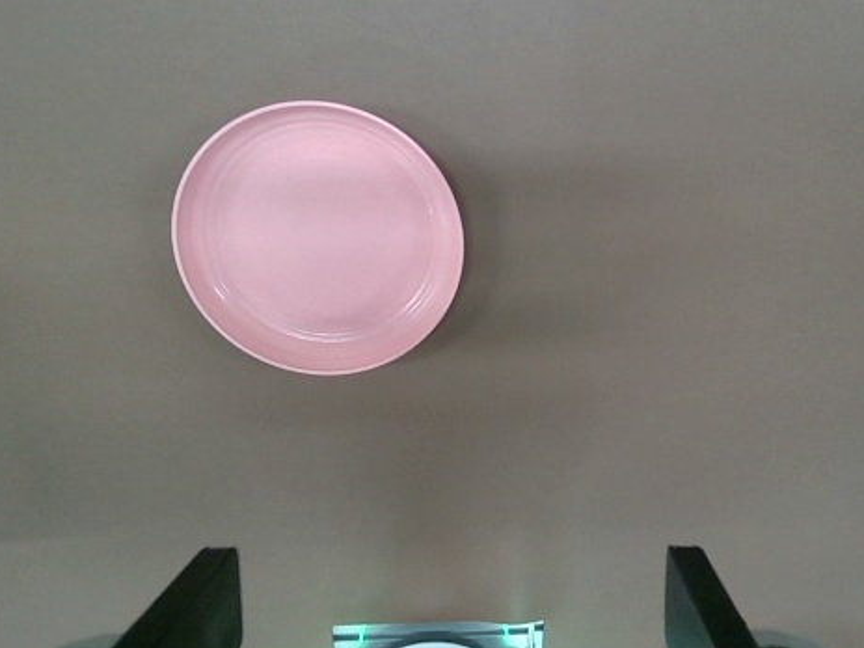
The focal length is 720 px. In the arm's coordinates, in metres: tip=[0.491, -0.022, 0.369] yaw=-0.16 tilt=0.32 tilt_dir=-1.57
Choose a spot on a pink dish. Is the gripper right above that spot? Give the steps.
Pink dish: at (319, 224)
Where the gripper would land: (455, 171)
Gap right in the picture ≈ -0.098 m
Gap up in the picture ≈ -0.034 m
Picture right, in the arm's axes = (cos(yaw), sin(yaw)) = (cos(-0.16), sin(-0.16)) = (0.987, -0.159)
Picture up, in the arm's axes = (-sin(yaw), cos(yaw)) = (0.159, 0.987)
Move = gap right × picture right + gap up × picture up = -0.098 × (0.987, -0.159) + (-0.034) × (0.159, 0.987) = (-0.102, -0.018) m
Goal = tip + move = (0.491, -0.022) + (-0.102, -0.018) = (0.389, -0.040) m
Length of the move = √((-0.102)² + (-0.018)²) = 0.104 m
Lined up (within 0.02 m)? 0.104 ≥ 0.02, so no
